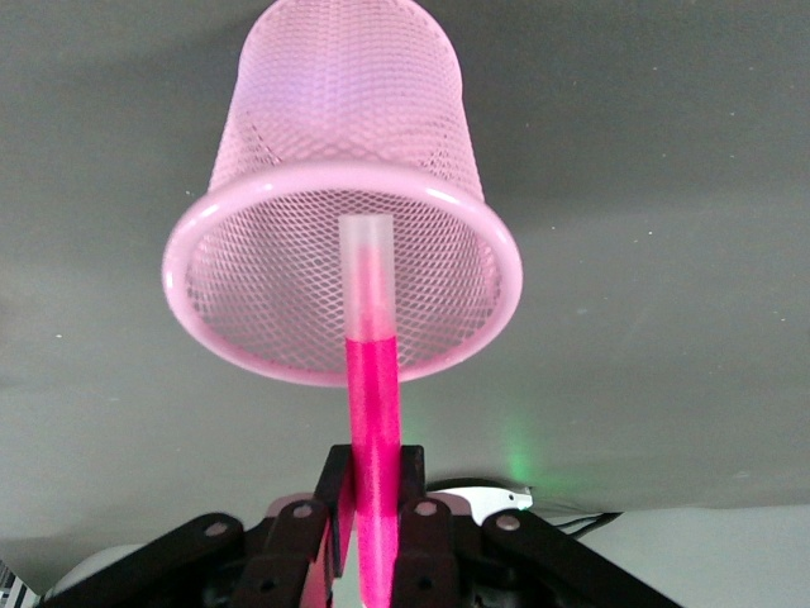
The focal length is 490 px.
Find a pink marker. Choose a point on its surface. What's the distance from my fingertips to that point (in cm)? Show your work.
Where the fingertips would meet: pixel (378, 495), depth ≈ 16.4 cm
Pink marker: pixel (367, 234), depth ≈ 12.5 cm
Forward = object depth - fingertip depth = 12.5 - 16.4 = -3.9 cm
Right of the fingertips ≈ 0.0 cm
Down from the fingertips ≈ -8.1 cm
Distance = √(forward² + right² + down²) = √((-3.9)² + 0.0² + (-8.1)²) = 9.0 cm
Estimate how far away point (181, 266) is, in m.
0.112
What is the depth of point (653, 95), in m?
0.191
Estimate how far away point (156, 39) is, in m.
0.163
